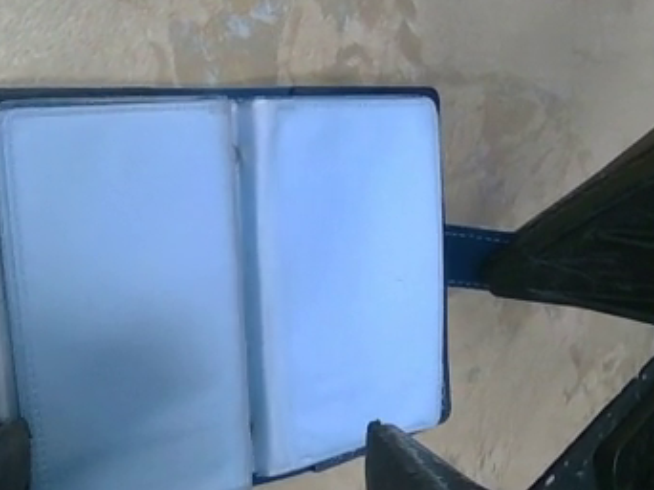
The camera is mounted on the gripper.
1. Compute the depth of pixel <578, 127> in camera coordinates. In m, please.
0.344 m
2. How much is the distance from pixel <383, 177> to pixel <578, 127> (m)?
0.165 m
3. Depth to pixel <85, 395>, please. In m, please.
0.147 m
